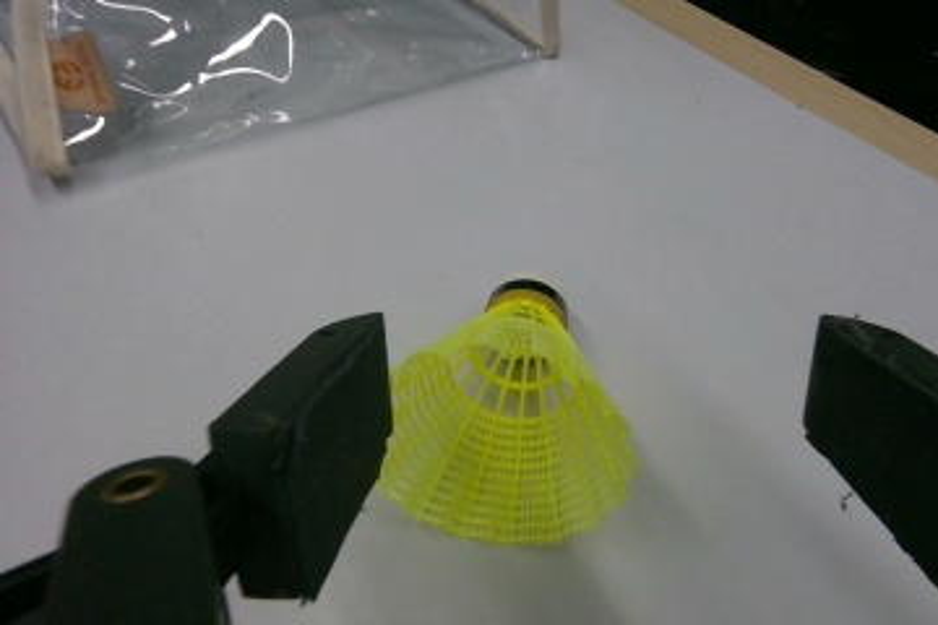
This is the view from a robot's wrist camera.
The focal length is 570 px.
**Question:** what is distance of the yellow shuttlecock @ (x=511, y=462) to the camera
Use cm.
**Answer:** It's about 15.9 centimetres away.

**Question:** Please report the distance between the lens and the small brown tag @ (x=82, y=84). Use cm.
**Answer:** Maybe 22.2 centimetres.

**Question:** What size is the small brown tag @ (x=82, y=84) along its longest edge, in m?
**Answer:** Roughly 0.029 metres.

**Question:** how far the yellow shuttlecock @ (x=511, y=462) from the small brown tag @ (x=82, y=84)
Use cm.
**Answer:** I'd say 22.8 centimetres.

